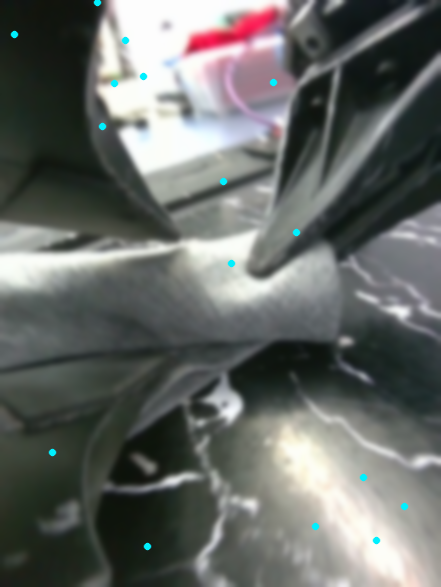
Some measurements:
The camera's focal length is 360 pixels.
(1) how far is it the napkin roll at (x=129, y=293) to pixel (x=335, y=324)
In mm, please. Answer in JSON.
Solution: {"value_mm": 77}
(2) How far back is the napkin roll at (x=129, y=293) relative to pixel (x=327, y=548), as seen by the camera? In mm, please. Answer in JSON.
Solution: {"value_mm": 44}
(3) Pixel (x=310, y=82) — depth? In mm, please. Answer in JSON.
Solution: {"value_mm": 134}
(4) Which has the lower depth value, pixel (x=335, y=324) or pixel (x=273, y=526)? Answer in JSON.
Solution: {"value": "pixel (x=273, y=526)"}
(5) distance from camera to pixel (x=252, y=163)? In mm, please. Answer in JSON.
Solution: {"value_mm": 388}
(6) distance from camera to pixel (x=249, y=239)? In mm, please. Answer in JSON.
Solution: {"value_mm": 140}
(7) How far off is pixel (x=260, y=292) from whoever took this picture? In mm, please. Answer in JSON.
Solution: {"value_mm": 129}
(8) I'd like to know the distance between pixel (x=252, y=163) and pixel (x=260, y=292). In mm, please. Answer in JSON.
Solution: {"value_mm": 297}
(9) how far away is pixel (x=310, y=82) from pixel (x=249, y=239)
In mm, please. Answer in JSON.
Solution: {"value_mm": 63}
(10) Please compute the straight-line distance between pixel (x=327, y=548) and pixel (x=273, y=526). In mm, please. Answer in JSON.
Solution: {"value_mm": 14}
